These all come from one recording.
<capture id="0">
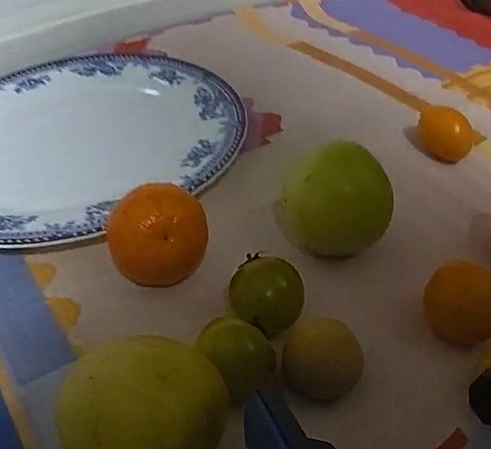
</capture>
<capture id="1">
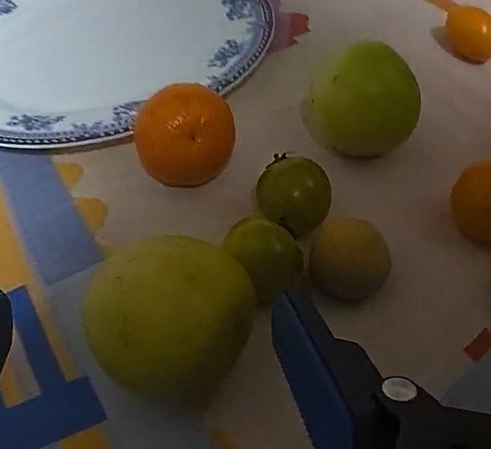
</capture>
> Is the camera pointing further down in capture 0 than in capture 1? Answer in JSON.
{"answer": "no"}
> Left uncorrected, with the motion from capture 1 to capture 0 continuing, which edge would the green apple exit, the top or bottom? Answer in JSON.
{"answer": "bottom"}
